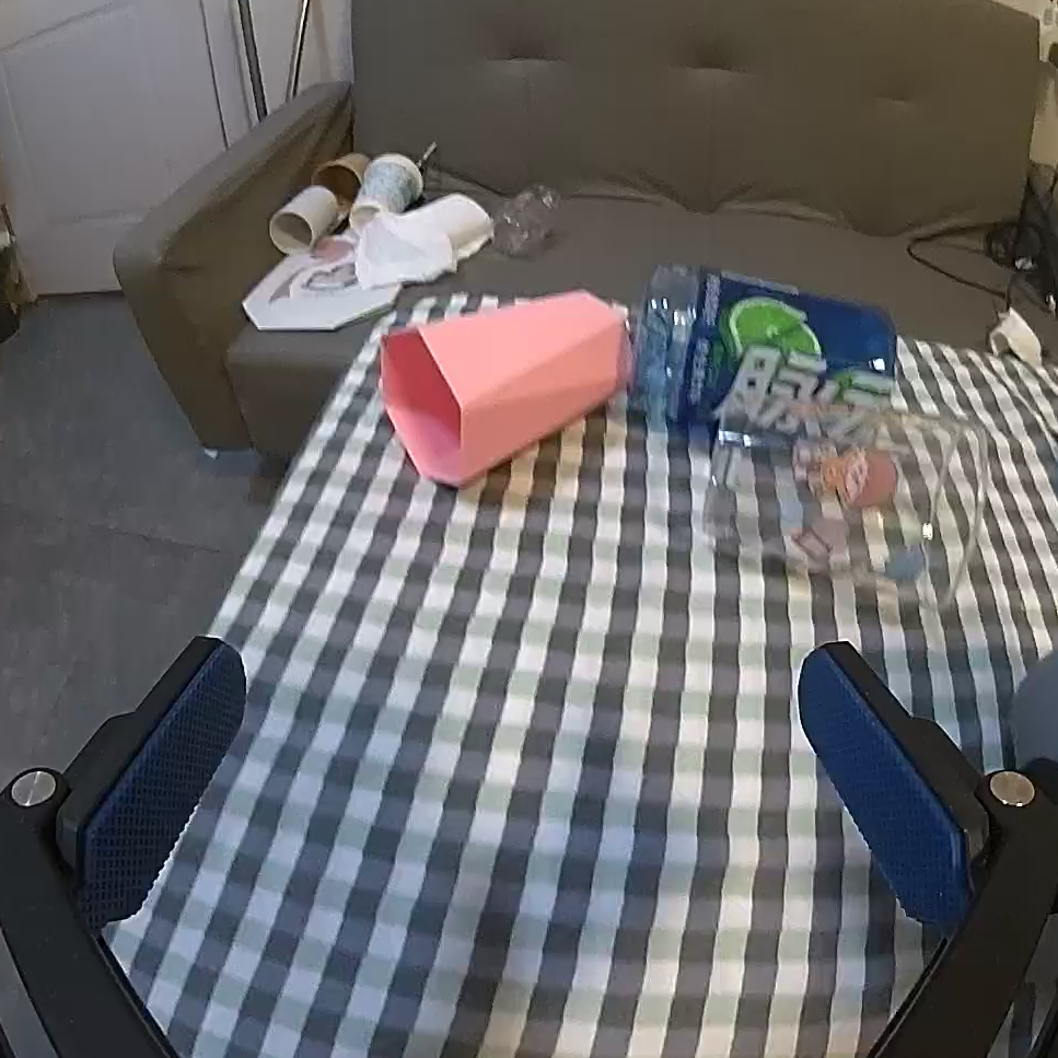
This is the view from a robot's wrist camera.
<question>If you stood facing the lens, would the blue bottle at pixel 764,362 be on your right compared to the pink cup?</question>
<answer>no</answer>
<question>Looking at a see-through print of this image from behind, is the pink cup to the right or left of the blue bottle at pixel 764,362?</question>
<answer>right</answer>
